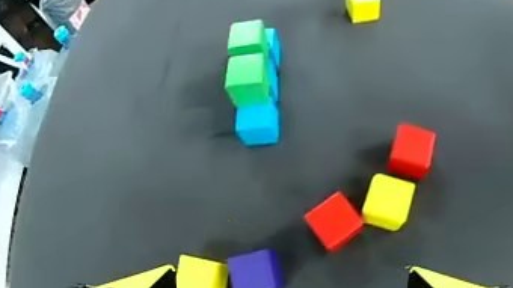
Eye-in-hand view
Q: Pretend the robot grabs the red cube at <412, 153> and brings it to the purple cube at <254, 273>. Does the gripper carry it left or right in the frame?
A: Left.
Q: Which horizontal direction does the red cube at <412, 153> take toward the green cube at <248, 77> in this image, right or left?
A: Left.
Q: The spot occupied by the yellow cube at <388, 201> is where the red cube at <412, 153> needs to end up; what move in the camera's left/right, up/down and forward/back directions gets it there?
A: 2.3 cm to the left; 3.4 cm down; 1.2 cm back.
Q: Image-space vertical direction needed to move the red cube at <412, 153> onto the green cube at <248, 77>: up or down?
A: Up.
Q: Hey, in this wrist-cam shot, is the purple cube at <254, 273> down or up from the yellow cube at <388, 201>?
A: Down.
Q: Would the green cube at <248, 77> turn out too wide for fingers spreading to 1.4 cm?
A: Yes.
